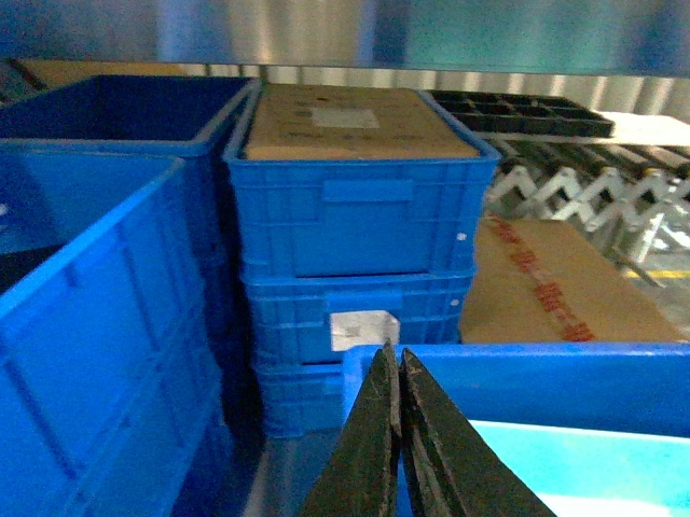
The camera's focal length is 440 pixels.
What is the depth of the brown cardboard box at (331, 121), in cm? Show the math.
True size ≈ 28.3 cm
Edges: (253, 122), (442, 121)
Size in the image = √((442 − 253)² + (122 − 121)²) = 189 px
Depth = focal length × true size ÷ size in the image = 440 × 28.3 ÷ 189 = 65.9 cm
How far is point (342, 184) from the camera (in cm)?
50.4
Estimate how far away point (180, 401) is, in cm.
49.9
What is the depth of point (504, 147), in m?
1.10
